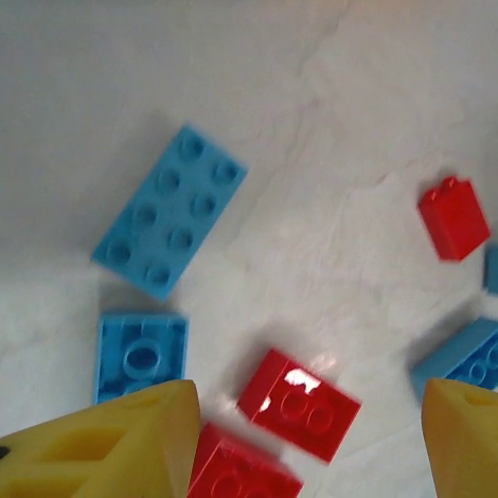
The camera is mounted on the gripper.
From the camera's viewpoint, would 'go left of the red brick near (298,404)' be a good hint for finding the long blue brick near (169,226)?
yes

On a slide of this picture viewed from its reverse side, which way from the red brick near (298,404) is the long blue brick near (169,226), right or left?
right

